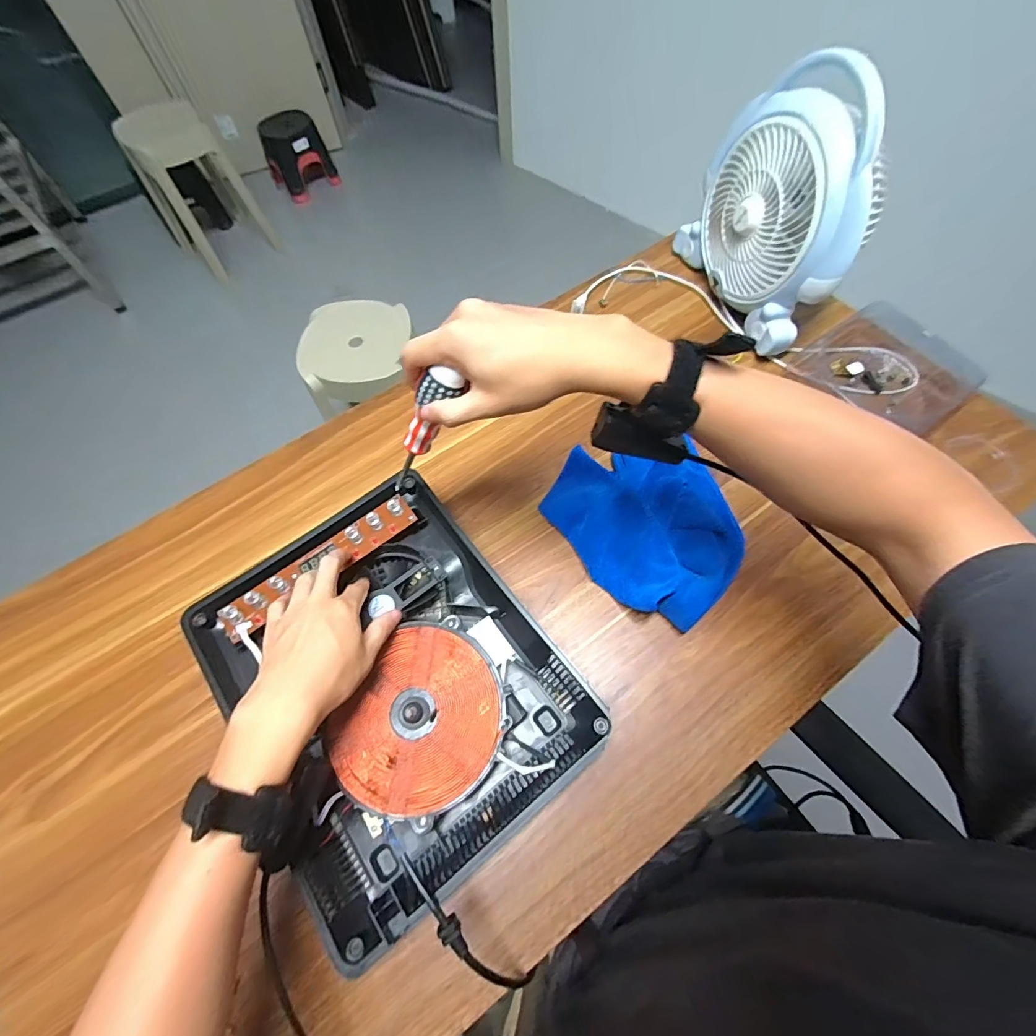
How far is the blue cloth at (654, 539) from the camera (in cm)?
51.3
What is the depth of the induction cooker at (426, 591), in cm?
44.2
